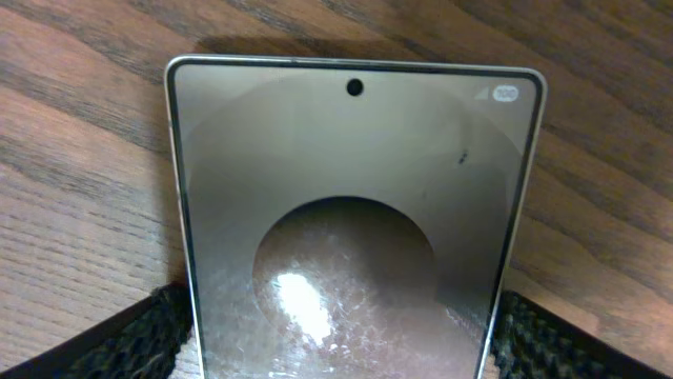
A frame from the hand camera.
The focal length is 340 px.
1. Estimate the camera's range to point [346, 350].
98mm.
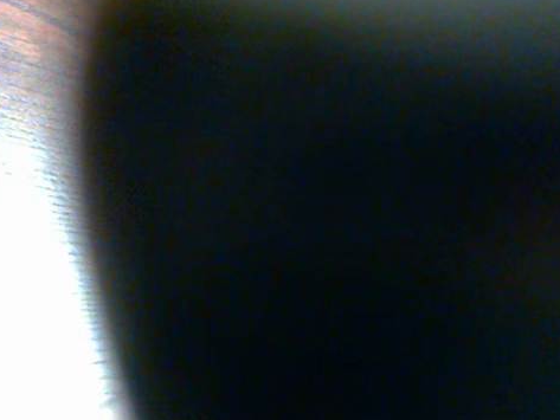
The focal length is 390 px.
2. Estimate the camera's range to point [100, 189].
193mm.
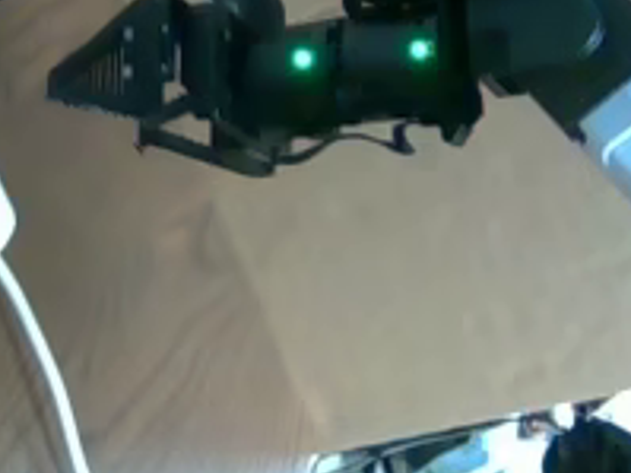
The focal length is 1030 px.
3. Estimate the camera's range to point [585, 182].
927mm.
